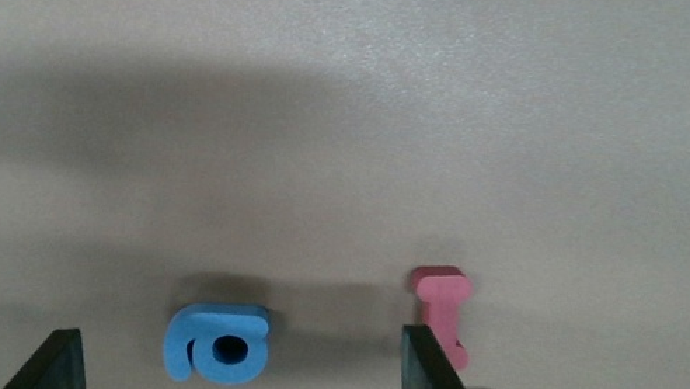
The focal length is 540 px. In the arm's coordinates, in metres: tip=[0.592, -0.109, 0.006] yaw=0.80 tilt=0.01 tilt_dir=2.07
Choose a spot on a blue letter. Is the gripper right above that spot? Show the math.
Blue letter: pixel (222, 341)
Spot straight below the gripper: (244, 331)
Error right in the image ≈ -0.007 m
Error up in the image ≈ -0.006 m
Image right, in the arm's axes = (cos(yaw), sin(yaw)) = (cos(0.80), sin(0.80)) = (0.697, 0.717)
Image up, in the arm's axes = (-sin(yaw), cos(yaw)) = (-0.717, 0.697)
Move = error right × image right + error up × image up = -0.007 × (0.697, 0.717) + (-0.006) × (-0.717, 0.697) = (-0.001, -0.009) m
Target = tip + move = (0.592, -0.109) + (-0.001, -0.009) = (0.591, -0.118) m
Length of the move = √((-0.001)² + (-0.009)²) = 0.009 m
Lined up (within 0.02 m)? 0.009 < 0.02, so yes
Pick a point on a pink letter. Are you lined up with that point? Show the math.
Pink letter: pixel (443, 315)
Spot straight below the gripper: (244, 331)
Error right in the image ≈ 0.061 m
Error up in the image ≈ 0.005 m
Image right, in the arm's axes = (cos(yaw), sin(yaw)) = (cos(0.80), sin(0.80)) = (0.697, 0.717)
Image up, in the arm's axes = (-sin(yaw), cos(yaw)) = (-0.717, 0.697)
Move = error right × image right + error up × image up = 0.061 × (0.697, 0.717) + 0.005 × (-0.717, 0.697) = (0.039, 0.047) m
Target = tip + move = (0.592, -0.109) + (0.039, 0.047) = (0.631, -0.062) m
Length of the move = √(0.039² + 0.047²) = 0.061 m
Lined up (within 0.02 m)? 0.061 ≥ 0.02, so no
